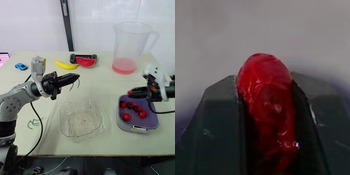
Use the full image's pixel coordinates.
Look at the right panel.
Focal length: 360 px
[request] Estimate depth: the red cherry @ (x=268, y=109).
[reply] About 7.6 cm from the camera.
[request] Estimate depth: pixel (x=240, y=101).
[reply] About 7.8 cm from the camera.
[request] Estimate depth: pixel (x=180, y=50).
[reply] About 25.7 cm from the camera.
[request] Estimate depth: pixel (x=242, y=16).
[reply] About 26.8 cm from the camera.
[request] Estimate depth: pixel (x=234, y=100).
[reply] About 7.7 cm from the camera.
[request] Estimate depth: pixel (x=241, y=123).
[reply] About 7.0 cm from the camera.
